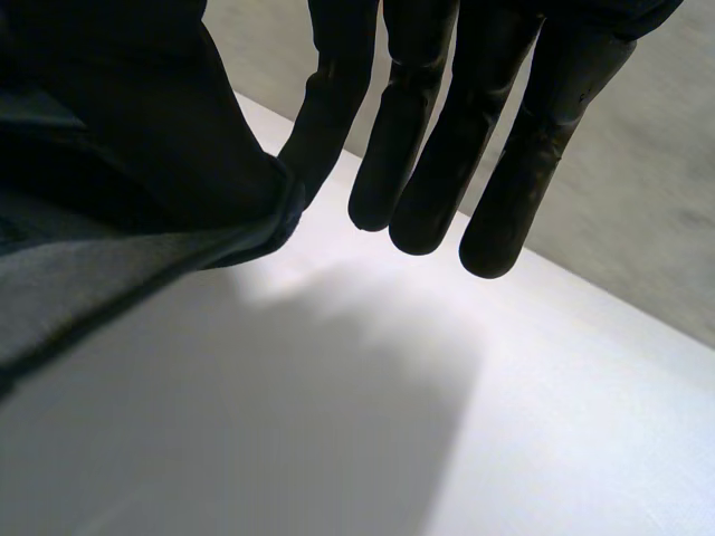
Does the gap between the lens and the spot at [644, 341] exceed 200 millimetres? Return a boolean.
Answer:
True
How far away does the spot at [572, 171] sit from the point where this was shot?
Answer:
~481 millimetres
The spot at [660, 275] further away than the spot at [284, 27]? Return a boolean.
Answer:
False
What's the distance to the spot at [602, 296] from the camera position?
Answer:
~455 millimetres
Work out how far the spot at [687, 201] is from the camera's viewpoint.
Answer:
~441 millimetres
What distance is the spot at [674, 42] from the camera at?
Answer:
~419 millimetres
